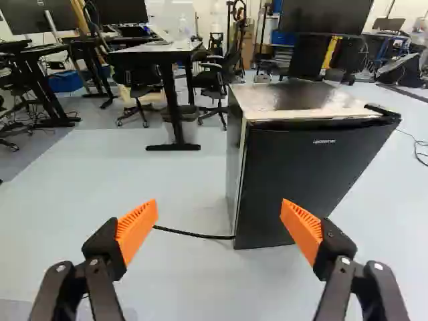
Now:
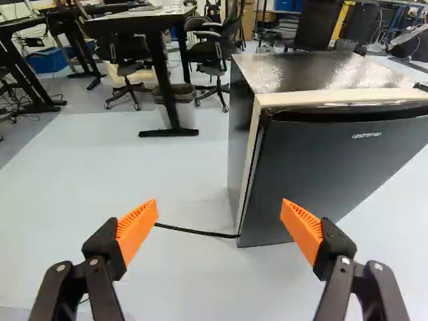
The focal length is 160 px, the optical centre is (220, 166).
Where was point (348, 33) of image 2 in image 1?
[337, 63]
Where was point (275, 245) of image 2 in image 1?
[269, 248]
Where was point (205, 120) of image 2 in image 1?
[206, 136]
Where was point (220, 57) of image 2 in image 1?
[221, 84]
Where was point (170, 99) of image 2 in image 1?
[177, 118]
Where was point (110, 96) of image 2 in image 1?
[121, 115]
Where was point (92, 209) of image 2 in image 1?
[101, 213]
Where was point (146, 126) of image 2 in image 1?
[153, 141]
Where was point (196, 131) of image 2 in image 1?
[198, 146]
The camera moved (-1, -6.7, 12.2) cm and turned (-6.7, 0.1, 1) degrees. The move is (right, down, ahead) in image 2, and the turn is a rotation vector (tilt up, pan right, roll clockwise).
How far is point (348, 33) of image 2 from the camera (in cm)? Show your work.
Same point in image 1: (337, 63)
Lens distortion: small
Corrected for the turn = (337, 63) rotated by (6.7, -0.1, -1) degrees = (345, 32)
Disparity in x = 345 - 348 = -3 px, too small to triangulate
Depth by eye ≈ 318.9 cm
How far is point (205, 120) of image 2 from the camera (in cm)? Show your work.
Same point in image 1: (206, 136)
Lens distortion: small
Corrected for the turn = (206, 136) rotated by (6.7, -0.1, -1) degrees = (205, 116)
Disparity in y = 116 - 120 = -4 px, too small to triangulate
Depth by eye ≈ 171.2 cm
